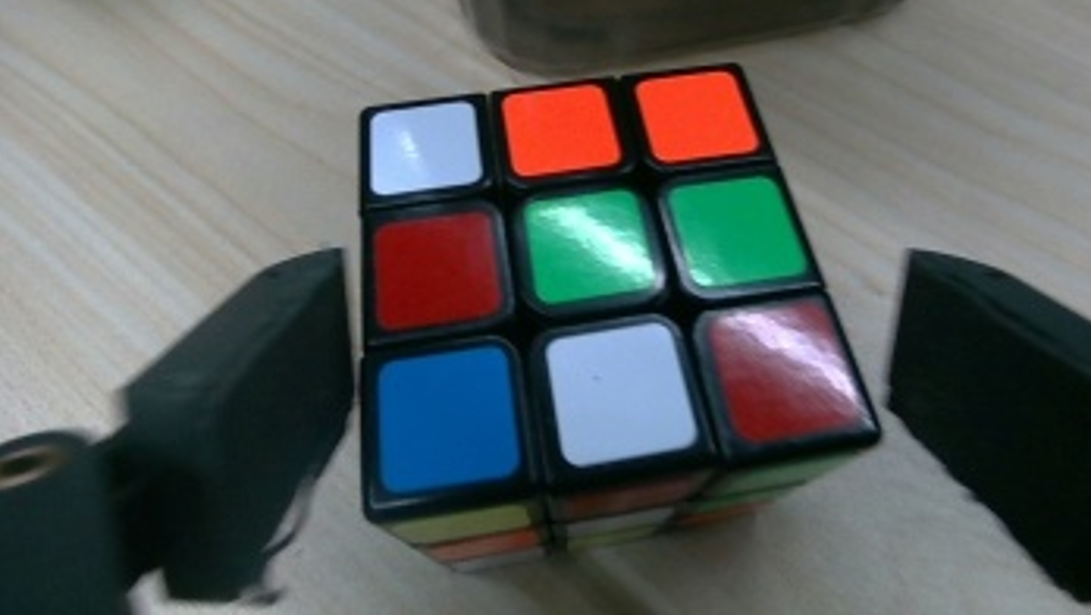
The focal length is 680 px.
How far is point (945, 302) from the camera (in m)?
0.08
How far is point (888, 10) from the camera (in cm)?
18.5
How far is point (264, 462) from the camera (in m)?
0.07
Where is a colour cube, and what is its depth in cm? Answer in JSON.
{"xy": [612, 387], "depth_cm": 7.4}
